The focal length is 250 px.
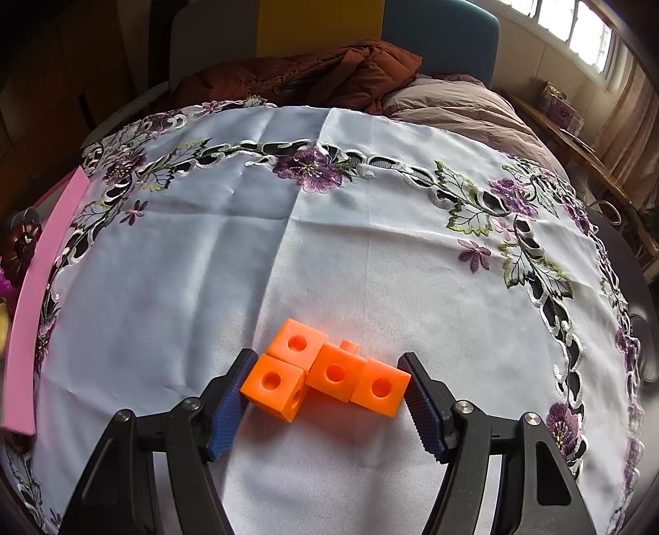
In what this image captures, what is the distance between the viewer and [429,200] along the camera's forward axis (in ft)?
0.602

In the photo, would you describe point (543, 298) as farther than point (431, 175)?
No

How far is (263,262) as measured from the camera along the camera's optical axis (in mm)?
144

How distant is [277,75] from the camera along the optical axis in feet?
1.362

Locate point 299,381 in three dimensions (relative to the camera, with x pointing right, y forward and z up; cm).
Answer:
(-1.1, 9.3, -3.6)

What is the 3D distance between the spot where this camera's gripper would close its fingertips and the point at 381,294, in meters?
0.045

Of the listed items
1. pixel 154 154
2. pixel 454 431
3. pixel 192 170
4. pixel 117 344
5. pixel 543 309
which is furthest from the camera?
pixel 154 154

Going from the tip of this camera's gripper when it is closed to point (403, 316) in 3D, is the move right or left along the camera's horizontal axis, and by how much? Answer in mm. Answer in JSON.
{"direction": "right", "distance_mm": 40}

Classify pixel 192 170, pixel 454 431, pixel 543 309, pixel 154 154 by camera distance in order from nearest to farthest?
1. pixel 454 431
2. pixel 543 309
3. pixel 192 170
4. pixel 154 154

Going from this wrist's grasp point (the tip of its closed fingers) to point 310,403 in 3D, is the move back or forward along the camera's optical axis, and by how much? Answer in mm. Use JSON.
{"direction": "back", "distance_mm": 21}

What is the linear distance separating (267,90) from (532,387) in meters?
0.596

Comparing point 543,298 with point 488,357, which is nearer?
point 488,357

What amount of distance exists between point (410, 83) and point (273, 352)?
626 mm

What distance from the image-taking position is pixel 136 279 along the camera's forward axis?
0.131 metres

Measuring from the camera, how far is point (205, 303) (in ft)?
0.423

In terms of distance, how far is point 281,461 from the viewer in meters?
0.093

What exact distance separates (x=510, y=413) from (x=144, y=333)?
217mm

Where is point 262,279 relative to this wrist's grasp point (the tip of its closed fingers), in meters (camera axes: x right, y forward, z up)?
(-0.038, 0.009, 0.041)

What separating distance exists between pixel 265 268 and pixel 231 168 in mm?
112

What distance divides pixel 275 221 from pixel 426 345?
120 mm

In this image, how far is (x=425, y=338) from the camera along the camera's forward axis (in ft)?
0.424

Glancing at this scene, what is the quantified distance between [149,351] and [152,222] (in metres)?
0.101

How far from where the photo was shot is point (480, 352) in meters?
0.126

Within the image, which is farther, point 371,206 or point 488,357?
point 371,206

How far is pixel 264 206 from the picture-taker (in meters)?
0.167

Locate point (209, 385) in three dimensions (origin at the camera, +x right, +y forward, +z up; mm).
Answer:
(-46, 85, -38)

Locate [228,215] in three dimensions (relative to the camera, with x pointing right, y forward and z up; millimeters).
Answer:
(-69, 161, 50)
